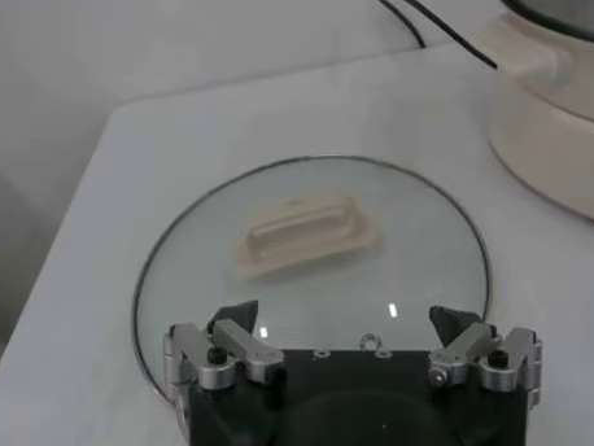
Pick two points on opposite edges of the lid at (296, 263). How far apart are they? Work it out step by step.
True span ≈ 28.6 cm
Edge pixels: (137, 289), (477, 235)
Span in the image = √((477 − 137)² + (289 − 235)²) = 344 px
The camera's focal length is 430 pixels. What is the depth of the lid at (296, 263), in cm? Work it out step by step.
Distance from the camera = focal length × true span ÷ span in the image = 430 × 28.6 ÷ 344 = 35.8 cm
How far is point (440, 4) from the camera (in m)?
0.585
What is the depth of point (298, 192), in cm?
41.2
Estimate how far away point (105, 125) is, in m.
0.626
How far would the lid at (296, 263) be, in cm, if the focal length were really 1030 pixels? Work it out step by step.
Distance from the camera = focal length × true span ÷ span in the image = 1030 × 28.6 ÷ 344 = 85.6 cm
